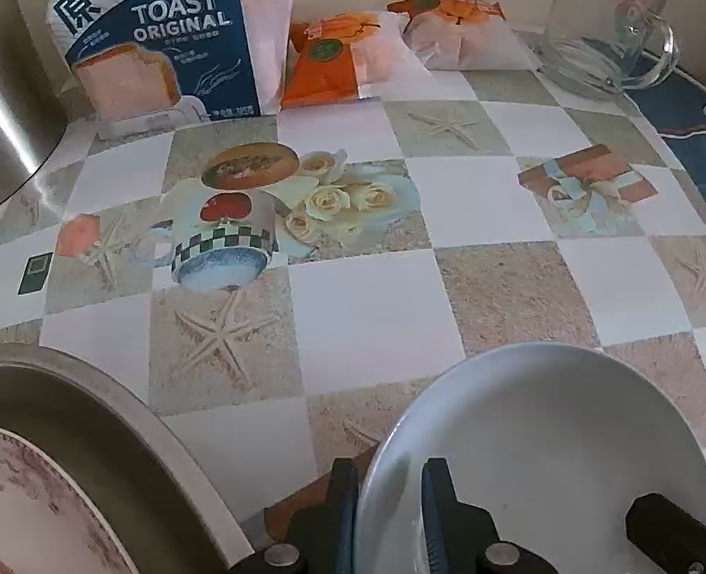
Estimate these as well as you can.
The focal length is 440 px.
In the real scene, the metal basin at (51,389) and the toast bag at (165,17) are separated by 18.5 centimetres, point to point.
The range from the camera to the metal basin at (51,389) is 11.2 centimetres.
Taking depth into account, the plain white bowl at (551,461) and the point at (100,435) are 14.2 centimetres apart.
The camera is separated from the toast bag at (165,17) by 18.2 centimetres.
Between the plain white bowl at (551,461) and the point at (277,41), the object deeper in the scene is the point at (277,41).
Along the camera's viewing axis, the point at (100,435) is 10.5 centimetres out.
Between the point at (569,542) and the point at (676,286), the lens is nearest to the point at (569,542).
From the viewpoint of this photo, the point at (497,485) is 12.6 centimetres away.
